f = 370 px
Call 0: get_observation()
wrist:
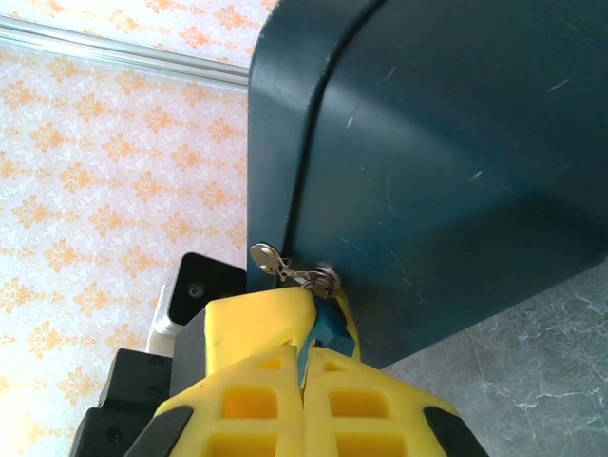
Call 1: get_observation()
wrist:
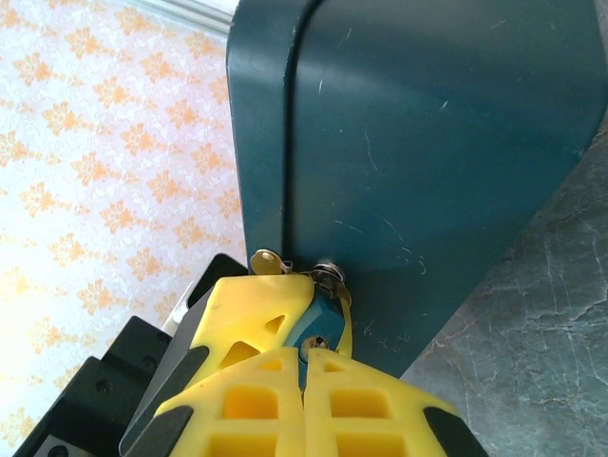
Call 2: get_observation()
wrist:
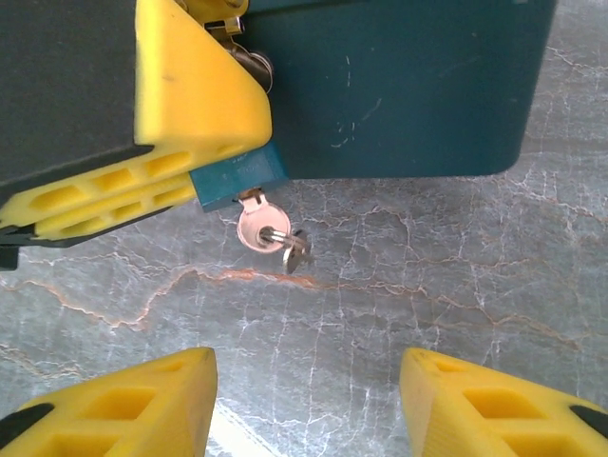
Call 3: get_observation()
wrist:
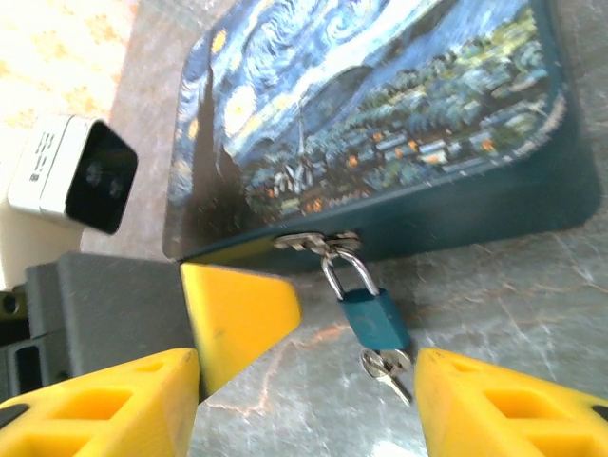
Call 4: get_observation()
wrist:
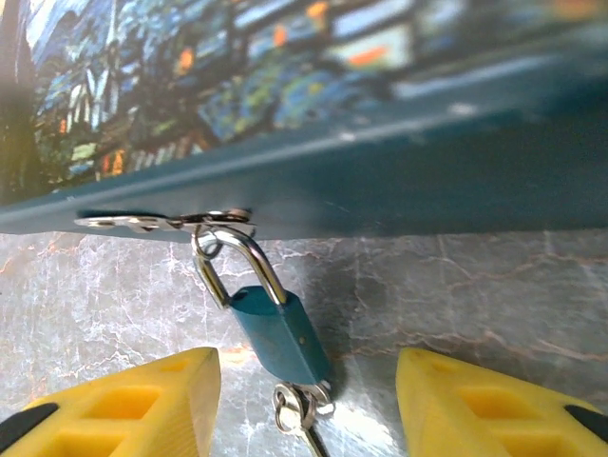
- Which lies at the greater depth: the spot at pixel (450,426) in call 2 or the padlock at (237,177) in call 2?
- Of the spot at pixel (450,426) in call 2 and the padlock at (237,177) in call 2, the more distant from the viewpoint is the padlock at (237,177) in call 2.
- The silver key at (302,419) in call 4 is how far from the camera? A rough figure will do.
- Seen from the camera, the silver key at (302,419) in call 4 lies at a depth of 4 inches.
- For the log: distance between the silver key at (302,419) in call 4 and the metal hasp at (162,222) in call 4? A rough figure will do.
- The actual distance between the silver key at (302,419) in call 4 and the metal hasp at (162,222) in call 4 is close to 3 inches.
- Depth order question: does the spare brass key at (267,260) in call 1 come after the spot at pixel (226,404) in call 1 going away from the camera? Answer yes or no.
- yes
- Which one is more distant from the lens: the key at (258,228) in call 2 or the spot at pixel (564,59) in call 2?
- Of the key at (258,228) in call 2 and the spot at pixel (564,59) in call 2, the camera is farther from the spot at pixel (564,59) in call 2.
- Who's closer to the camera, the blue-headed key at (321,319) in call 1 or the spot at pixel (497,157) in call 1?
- In the depth comparison of the blue-headed key at (321,319) in call 1 and the spot at pixel (497,157) in call 1, the closer one is the spot at pixel (497,157) in call 1.
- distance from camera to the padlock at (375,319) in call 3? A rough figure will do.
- The padlock at (375,319) in call 3 is at a depth of 6 inches.
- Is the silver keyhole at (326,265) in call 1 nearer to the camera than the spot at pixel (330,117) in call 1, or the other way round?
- Checking the spot at pixel (330,117) in call 1 against the silver keyhole at (326,265) in call 1, the one with less depth is the spot at pixel (330,117) in call 1.
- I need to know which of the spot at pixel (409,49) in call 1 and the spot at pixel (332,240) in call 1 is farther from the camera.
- Between the spot at pixel (332,240) in call 1 and the spot at pixel (409,49) in call 1, the one that lies farther from the camera is the spot at pixel (332,240) in call 1.
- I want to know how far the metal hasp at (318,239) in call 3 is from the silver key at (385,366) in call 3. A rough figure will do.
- A straight line from the metal hasp at (318,239) in call 3 to the silver key at (385,366) in call 3 would be 3 inches long.
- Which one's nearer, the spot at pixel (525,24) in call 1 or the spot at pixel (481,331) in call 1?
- Comparing the spot at pixel (525,24) in call 1 with the spot at pixel (481,331) in call 1, the nearer to the camera is the spot at pixel (525,24) in call 1.
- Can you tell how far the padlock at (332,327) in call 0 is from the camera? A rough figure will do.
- The photo places the padlock at (332,327) in call 0 at a depth of 4 inches.
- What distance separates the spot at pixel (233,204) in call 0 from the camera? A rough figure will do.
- The distance from the camera to the spot at pixel (233,204) in call 0 comes out to 29 inches.
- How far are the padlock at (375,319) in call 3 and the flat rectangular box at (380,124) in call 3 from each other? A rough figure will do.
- The estimated distance from the flat rectangular box at (380,124) in call 3 to the padlock at (375,319) in call 3 is 3 inches.
